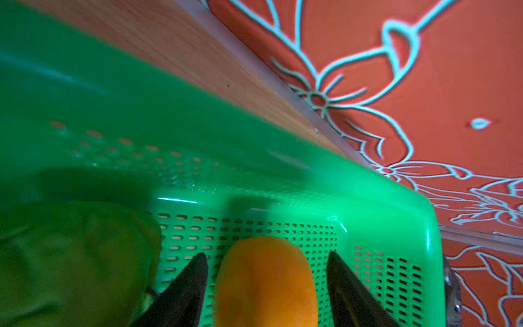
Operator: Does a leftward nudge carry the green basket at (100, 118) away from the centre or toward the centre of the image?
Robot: Away from the centre
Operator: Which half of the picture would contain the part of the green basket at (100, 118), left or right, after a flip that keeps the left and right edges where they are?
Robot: Left
